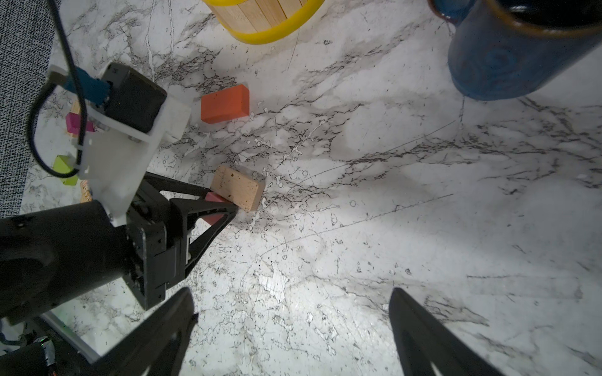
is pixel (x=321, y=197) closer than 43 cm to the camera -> yes
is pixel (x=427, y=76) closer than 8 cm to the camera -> no
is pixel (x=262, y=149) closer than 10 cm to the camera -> no
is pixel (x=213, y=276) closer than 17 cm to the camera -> no
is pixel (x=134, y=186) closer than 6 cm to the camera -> no
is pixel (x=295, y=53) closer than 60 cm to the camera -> yes
